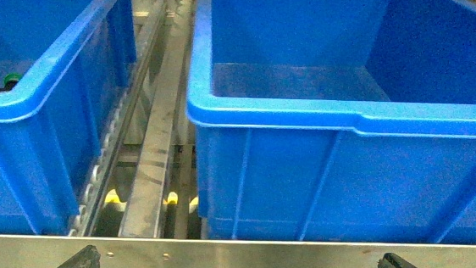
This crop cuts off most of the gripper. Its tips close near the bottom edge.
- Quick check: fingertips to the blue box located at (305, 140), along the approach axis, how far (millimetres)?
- Approx. 151 mm
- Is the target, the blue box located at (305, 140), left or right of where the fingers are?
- Right
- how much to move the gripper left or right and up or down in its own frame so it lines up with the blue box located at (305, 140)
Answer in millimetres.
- 64 mm to the right, then 25 mm down
